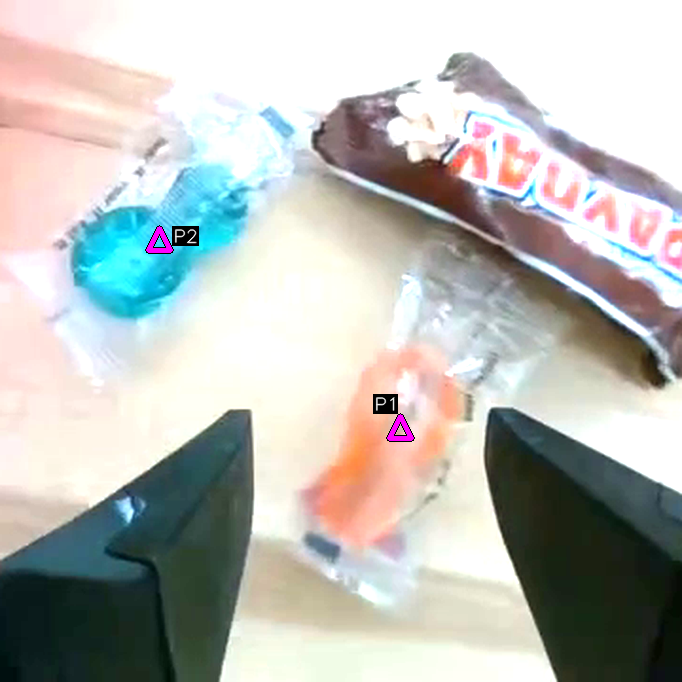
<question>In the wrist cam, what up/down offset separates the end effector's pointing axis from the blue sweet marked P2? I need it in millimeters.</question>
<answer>28 millimeters up.</answer>
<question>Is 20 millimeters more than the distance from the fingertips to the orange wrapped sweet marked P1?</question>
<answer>No.</answer>
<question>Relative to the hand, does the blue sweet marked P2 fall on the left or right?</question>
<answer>Left.</answer>
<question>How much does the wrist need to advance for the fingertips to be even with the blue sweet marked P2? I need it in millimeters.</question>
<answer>41 millimeters.</answer>
